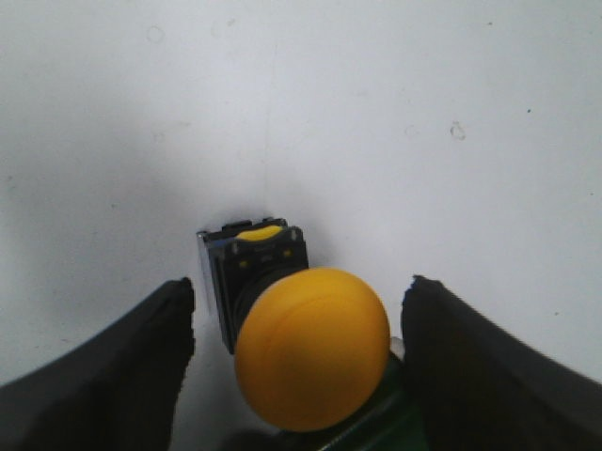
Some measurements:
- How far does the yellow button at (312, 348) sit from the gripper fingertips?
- 0.4 inches.
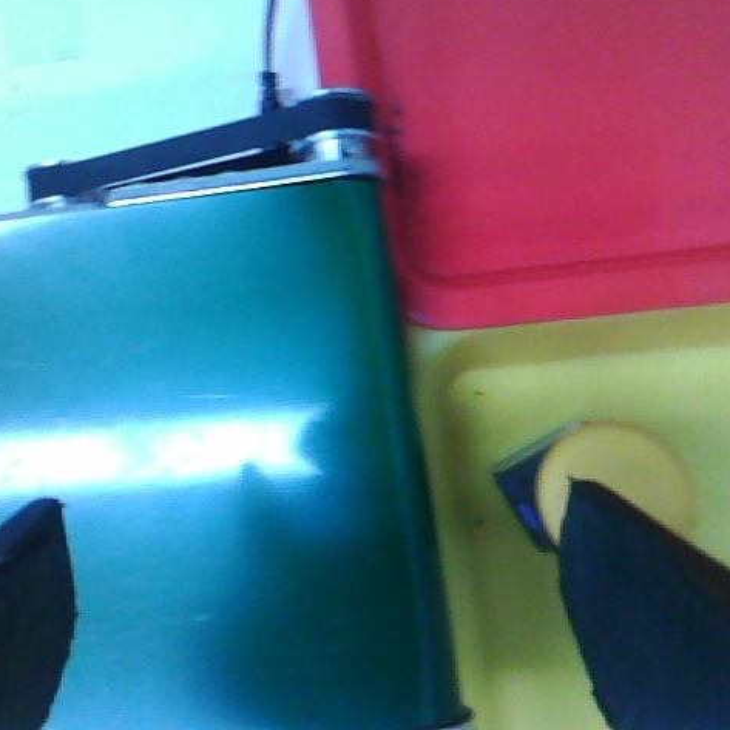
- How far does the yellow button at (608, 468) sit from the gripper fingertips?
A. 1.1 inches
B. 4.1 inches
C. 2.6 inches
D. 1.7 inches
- B. 4.1 inches
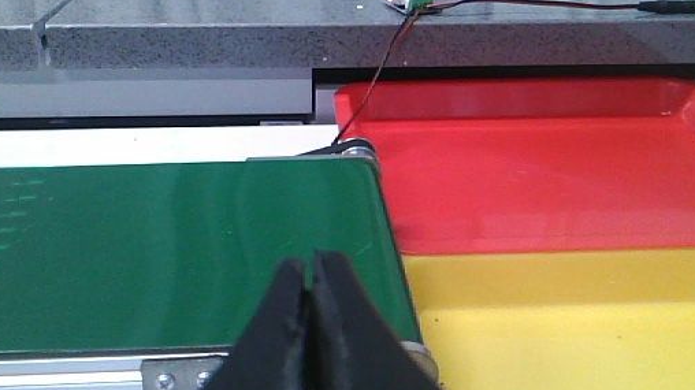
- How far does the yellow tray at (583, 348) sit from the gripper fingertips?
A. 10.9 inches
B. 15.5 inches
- A. 10.9 inches
